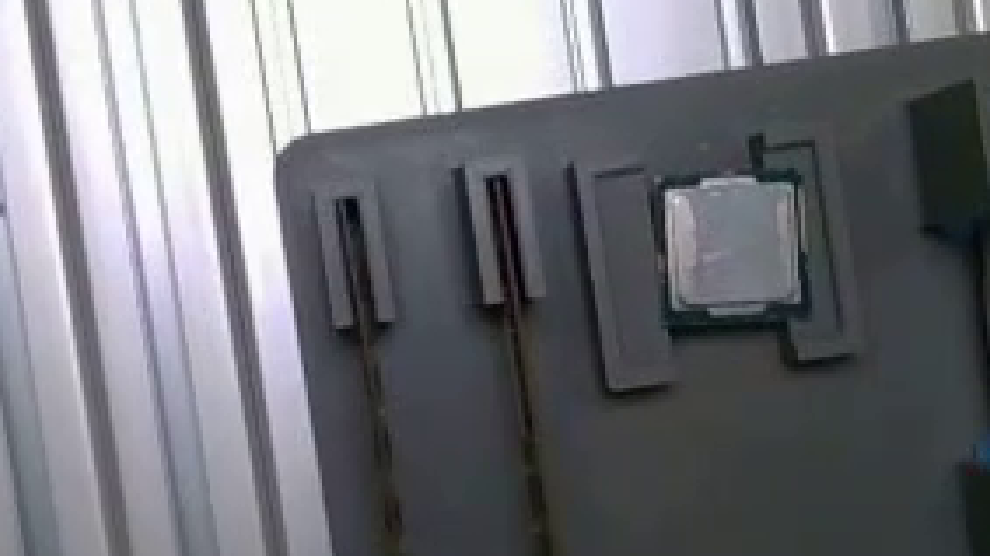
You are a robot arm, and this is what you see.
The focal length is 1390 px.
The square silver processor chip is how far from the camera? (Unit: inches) approx. 13.2 inches
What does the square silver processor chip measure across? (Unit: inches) approx. 1.3 inches
